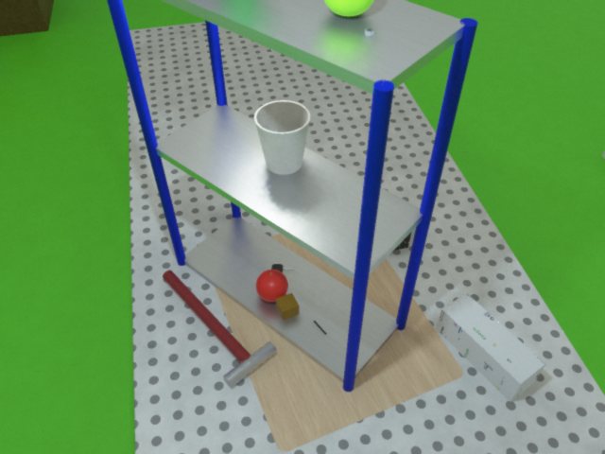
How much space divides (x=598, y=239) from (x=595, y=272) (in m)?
0.182

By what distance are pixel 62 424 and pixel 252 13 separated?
1.491 metres

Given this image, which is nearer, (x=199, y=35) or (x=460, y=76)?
(x=460, y=76)

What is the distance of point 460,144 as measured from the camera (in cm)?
259.9

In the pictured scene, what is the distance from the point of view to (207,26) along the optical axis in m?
0.961

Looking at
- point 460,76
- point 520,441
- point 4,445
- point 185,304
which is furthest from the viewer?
point 4,445

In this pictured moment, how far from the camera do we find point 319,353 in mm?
1060

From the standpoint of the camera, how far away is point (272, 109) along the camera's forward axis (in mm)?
923

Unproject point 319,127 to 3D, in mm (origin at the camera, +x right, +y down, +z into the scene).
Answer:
(50, -285, 1575)

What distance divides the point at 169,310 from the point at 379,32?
74.7 cm

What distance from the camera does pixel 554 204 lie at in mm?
2319

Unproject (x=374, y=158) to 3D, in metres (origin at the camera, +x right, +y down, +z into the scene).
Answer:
(0.080, -0.076, 0.613)

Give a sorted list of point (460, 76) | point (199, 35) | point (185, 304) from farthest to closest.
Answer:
point (199, 35), point (185, 304), point (460, 76)

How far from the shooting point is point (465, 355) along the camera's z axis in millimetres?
1064

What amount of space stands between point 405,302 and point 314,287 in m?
0.211

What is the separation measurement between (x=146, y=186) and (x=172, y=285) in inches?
13.86

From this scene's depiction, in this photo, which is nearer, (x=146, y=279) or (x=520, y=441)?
(x=520, y=441)

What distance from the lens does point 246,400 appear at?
3.319 ft

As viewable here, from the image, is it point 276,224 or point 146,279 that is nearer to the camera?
point 276,224

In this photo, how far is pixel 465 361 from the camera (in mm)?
1064

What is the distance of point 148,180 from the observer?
4.674 ft

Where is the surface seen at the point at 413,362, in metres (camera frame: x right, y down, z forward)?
(0.214, 0.262, 1.062)

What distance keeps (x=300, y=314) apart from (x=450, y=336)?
0.300m
